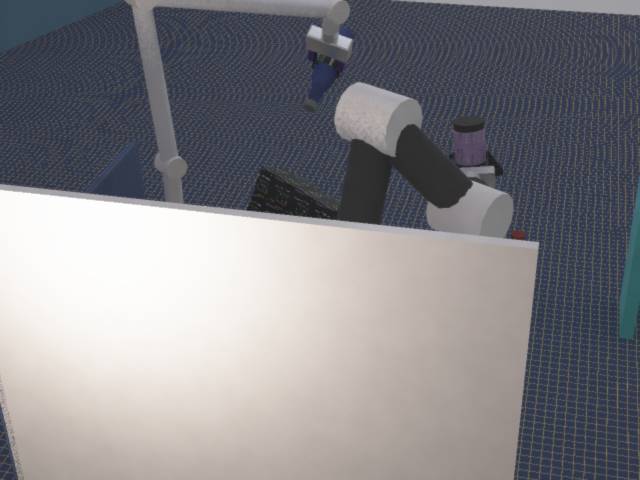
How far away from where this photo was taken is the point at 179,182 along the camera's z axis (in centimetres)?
239.6

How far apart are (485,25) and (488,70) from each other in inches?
27.91

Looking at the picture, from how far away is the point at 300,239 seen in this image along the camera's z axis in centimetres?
162.4

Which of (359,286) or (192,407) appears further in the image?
(192,407)

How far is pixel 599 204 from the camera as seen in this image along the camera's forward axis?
4.345m

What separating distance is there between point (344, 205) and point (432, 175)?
17.4 centimetres

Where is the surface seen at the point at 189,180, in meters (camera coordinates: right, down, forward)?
(-0.578, -0.264, 4.596)

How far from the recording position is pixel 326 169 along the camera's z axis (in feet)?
15.295

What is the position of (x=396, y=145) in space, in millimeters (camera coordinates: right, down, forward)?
(136, -168, 1847)

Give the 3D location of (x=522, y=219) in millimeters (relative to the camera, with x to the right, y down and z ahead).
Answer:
(830, -84, 4251)

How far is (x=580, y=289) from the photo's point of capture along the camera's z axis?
3810 mm

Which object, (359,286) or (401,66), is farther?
(401,66)

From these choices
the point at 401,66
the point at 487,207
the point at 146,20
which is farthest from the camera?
the point at 401,66

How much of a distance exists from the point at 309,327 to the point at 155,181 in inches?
118.05

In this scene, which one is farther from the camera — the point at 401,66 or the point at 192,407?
the point at 401,66

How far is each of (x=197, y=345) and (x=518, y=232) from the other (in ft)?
2.310

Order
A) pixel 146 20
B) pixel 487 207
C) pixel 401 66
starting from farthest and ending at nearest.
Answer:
pixel 401 66 > pixel 146 20 > pixel 487 207

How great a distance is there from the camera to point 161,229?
66.13 inches

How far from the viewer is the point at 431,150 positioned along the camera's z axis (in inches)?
73.03

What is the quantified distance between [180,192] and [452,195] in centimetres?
79.0

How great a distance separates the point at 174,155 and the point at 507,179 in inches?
97.66

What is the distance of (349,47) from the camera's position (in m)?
2.417

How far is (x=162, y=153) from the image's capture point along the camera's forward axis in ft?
7.696
